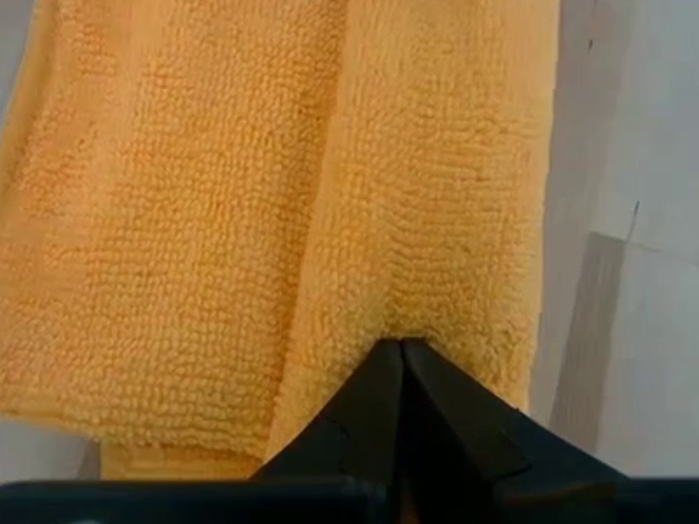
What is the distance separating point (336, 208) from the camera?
0.365ft

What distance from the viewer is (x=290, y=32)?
0.426 feet

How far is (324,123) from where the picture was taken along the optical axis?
12.7 centimetres

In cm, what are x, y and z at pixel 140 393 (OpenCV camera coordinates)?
(-4.1, 2.6, 10.9)

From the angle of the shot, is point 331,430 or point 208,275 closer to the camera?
point 331,430

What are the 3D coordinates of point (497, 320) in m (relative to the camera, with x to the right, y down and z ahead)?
(0.028, 0.011, 0.106)

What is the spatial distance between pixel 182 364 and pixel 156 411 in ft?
0.03

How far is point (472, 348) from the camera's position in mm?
105

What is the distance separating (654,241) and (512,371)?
5.5cm

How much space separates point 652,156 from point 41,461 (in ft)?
0.51

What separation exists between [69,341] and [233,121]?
0.191 feet

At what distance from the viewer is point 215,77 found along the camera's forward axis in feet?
0.42

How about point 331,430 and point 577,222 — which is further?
point 577,222

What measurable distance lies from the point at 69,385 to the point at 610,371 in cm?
11.5

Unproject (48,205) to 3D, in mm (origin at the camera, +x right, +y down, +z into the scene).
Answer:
(-65, -12, 120)

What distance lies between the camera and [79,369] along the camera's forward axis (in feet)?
0.36

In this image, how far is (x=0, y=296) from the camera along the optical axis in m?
0.11

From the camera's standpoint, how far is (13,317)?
11.3cm

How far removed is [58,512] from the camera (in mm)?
35

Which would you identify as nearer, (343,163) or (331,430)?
(331,430)

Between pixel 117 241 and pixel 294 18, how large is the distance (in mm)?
64
